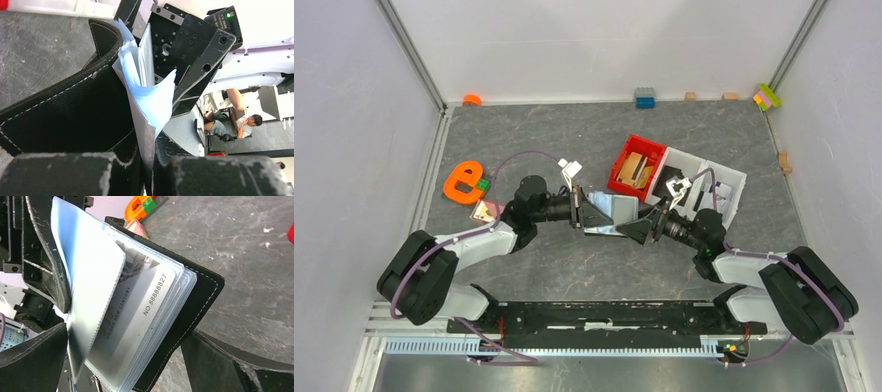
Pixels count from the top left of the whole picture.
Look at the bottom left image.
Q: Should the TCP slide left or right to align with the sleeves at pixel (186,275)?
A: I'd say right.
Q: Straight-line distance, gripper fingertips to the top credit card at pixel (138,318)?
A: Something like 48 mm.
